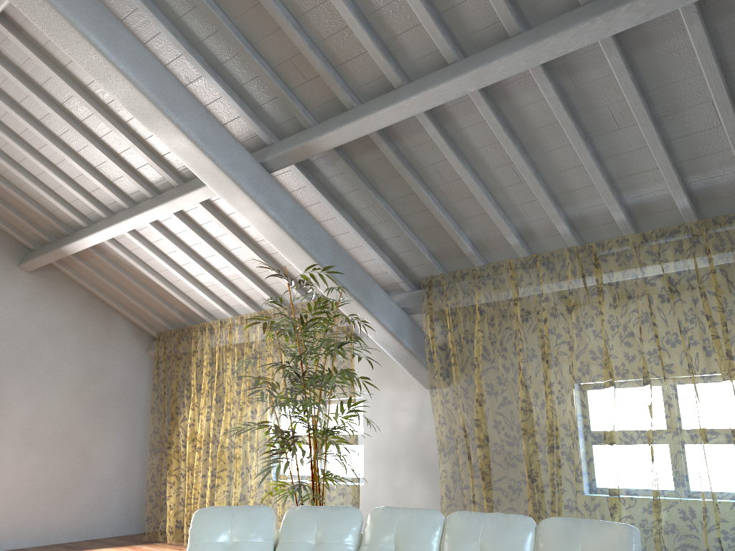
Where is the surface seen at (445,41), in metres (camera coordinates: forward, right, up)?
(3.88, 0.47, 1.42)

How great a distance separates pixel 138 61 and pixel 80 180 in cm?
254

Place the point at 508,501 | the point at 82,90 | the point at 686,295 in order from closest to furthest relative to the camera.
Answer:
the point at 82,90 < the point at 686,295 < the point at 508,501

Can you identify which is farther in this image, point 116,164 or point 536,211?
point 116,164

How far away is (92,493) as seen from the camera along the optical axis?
797cm

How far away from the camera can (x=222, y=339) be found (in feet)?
55.4

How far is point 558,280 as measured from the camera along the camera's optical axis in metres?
11.0

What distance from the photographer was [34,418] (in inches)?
299

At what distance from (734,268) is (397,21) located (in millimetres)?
7816

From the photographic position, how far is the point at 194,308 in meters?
7.76

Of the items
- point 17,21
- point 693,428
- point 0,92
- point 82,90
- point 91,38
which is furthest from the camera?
point 693,428

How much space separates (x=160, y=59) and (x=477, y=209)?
267 centimetres

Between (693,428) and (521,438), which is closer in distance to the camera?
(693,428)

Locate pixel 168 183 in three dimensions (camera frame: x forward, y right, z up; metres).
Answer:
(5.96, -1.86, 0.86)

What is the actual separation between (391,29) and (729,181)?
2.42 meters

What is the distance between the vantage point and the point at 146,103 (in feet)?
14.1

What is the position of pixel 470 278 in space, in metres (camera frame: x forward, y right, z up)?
(12.13, 1.96, -0.06)

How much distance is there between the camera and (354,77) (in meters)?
4.37

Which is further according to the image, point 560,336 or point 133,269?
point 560,336

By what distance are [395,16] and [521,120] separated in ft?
3.54

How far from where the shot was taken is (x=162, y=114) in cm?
435

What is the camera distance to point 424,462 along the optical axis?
6.43 meters

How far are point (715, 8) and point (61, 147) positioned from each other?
533cm
